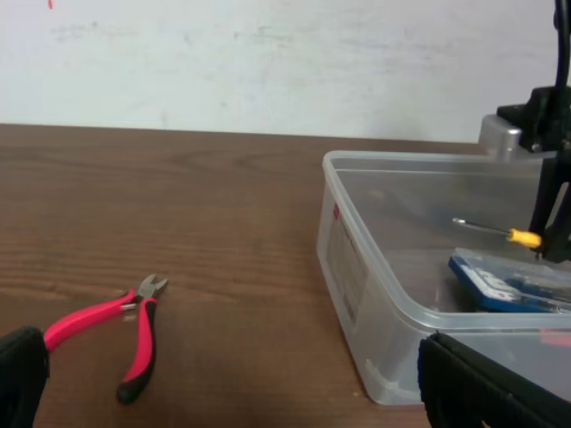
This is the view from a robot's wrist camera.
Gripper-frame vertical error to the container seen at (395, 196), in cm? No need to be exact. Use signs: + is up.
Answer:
-7
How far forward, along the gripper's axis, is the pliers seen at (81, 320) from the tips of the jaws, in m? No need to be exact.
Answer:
0.15
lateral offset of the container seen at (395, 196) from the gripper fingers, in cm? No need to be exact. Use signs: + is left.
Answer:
-15
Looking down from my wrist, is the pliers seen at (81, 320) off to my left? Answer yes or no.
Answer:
yes
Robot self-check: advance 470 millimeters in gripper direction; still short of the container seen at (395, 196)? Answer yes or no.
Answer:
no
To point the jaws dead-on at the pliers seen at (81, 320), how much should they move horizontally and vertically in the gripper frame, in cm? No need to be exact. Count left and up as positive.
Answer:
[11, -12]
